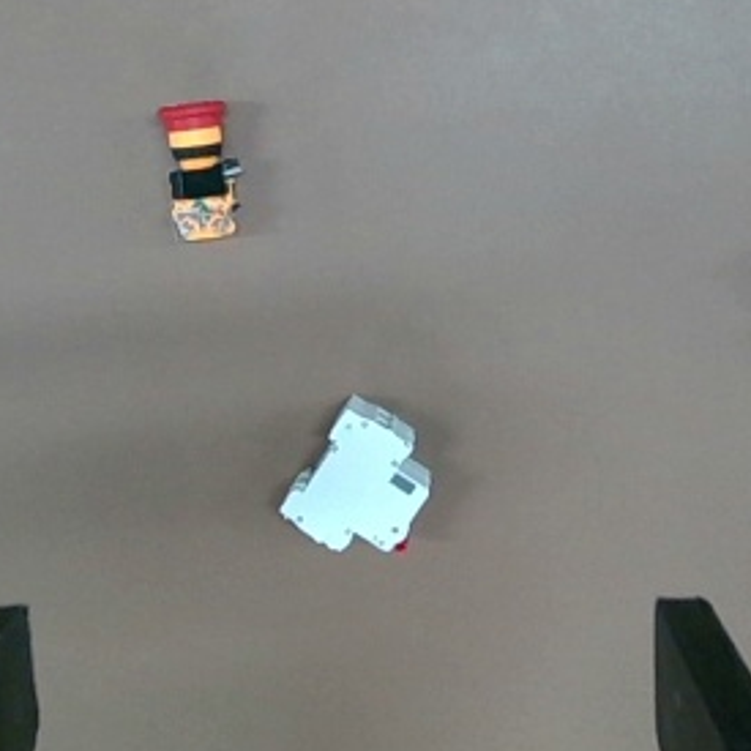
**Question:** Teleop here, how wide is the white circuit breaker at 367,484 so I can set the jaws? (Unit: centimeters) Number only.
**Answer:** 6.0

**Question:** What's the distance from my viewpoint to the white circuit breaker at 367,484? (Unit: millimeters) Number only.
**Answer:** 598

